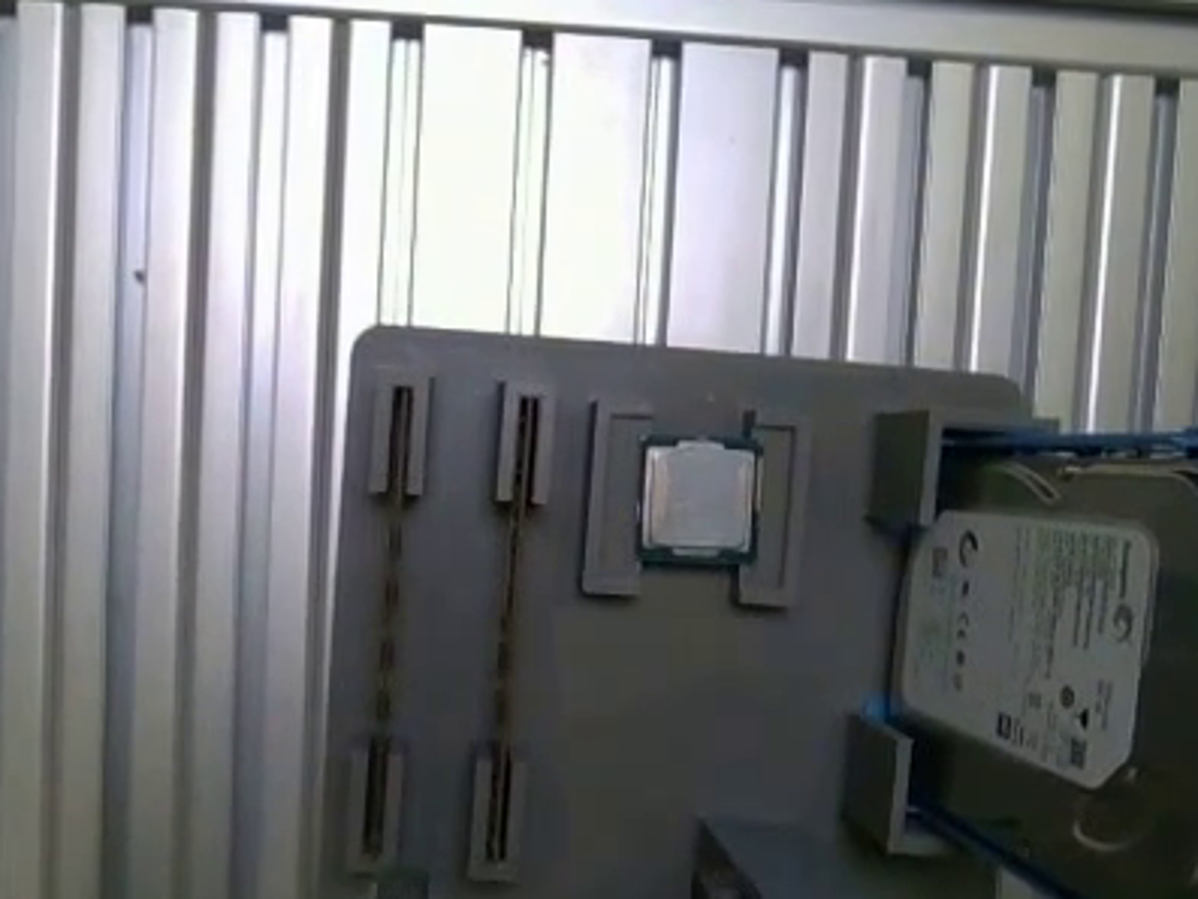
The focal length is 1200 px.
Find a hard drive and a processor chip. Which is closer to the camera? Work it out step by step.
Hard drive: pixel (1115, 725), depth ≈ 25.6 cm
Processor chip: pixel (698, 484), depth ≈ 34.9 cm
Comparison: 25.6 < 34.9
Closer: hard drive
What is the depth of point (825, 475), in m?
0.362
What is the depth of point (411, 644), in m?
0.358
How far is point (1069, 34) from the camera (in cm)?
36.6
